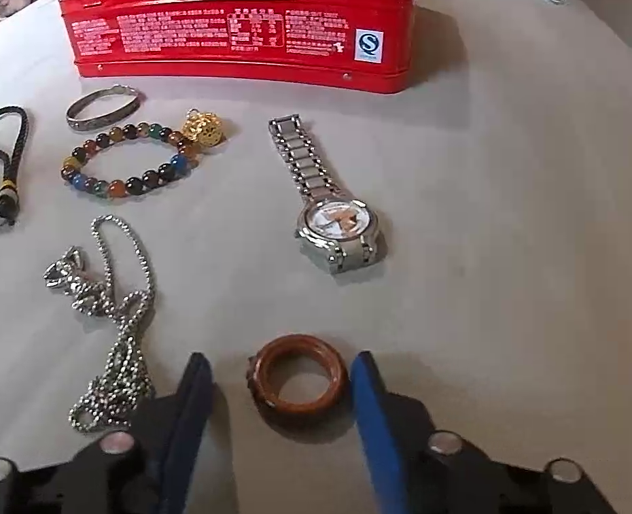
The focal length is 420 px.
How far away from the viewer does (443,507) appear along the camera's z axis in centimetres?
6.2

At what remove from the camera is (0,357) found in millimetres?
117

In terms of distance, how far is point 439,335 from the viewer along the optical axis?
132 millimetres

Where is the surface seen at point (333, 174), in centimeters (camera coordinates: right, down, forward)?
(0.8, -3.6, 18.2)

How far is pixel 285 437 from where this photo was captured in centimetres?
11.0

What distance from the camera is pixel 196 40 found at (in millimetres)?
228

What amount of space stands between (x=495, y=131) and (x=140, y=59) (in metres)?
0.231

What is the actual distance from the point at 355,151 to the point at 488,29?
270 millimetres

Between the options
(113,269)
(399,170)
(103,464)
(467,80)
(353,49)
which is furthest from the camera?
(467,80)

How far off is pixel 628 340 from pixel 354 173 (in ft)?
0.457

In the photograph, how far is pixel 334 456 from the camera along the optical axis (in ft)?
0.350

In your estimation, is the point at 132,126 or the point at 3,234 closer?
the point at 3,234

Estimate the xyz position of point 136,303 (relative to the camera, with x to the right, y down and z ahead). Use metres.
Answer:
(-0.063, 0.016, 0.136)

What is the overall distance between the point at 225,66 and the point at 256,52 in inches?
0.94

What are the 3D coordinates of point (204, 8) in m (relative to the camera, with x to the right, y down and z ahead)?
(-0.063, -0.148, 0.209)

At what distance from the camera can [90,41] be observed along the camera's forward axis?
0.777 feet

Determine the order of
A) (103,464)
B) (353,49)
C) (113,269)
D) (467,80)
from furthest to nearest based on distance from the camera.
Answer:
(467,80), (353,49), (113,269), (103,464)

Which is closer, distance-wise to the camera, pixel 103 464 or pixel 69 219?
pixel 103 464

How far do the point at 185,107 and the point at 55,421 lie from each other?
0.180 meters

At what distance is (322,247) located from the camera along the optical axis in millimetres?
149

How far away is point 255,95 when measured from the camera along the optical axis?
0.749 ft

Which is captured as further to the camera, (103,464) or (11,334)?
(11,334)

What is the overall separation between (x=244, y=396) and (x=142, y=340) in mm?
40
